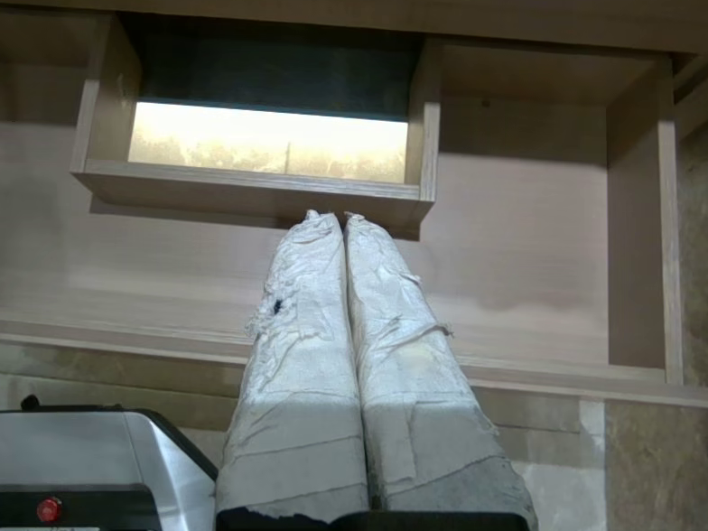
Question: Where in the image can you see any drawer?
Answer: column 9, row 240

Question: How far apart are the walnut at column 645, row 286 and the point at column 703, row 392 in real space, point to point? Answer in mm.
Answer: Not found

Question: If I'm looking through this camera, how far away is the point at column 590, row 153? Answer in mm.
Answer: 814 millimeters

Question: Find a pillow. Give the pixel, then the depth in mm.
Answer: Not visible

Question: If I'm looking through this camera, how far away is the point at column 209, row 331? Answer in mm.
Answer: 723 millimeters

